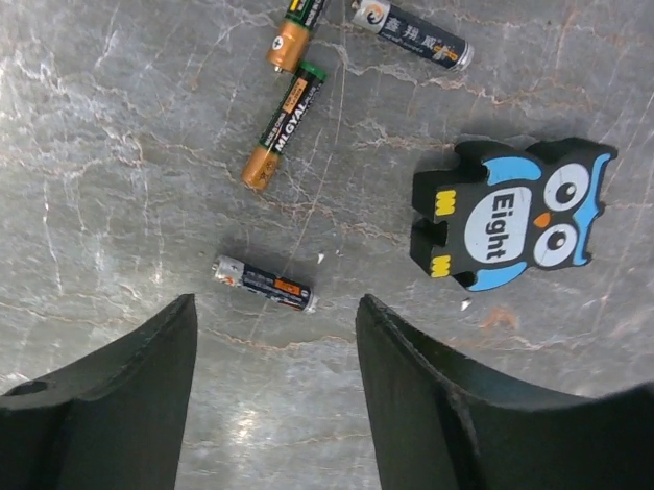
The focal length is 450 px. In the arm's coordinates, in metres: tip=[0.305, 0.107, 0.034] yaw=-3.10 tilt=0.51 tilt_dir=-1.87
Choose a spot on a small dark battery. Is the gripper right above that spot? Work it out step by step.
Small dark battery: pixel (266, 284)
Going straight down, the gripper lands at: (267, 275)
Offset right in the image ≈ -0.001 m
Offset up in the image ≈ -0.003 m
Image right, in the arm's axes = (cos(yaw), sin(yaw)) = (cos(-3.10), sin(-3.10)) = (-0.999, -0.042)
Image up, in the arm's axes = (-sin(yaw), cos(yaw)) = (0.042, -0.999)
Move = offset right * image right + offset up * image up = -0.001 * (-0.999, -0.042) + (-0.003) * (0.042, -0.999) = (0.001, 0.003) m
Target = tip + move = (0.305, 0.107) + (0.001, 0.003) = (0.306, 0.110) m
Length of the move = sqrt(0.001^2 + 0.003^2) = 0.003 m
Lined up (within 0.02 m)? 0.003 < 0.02, so yes
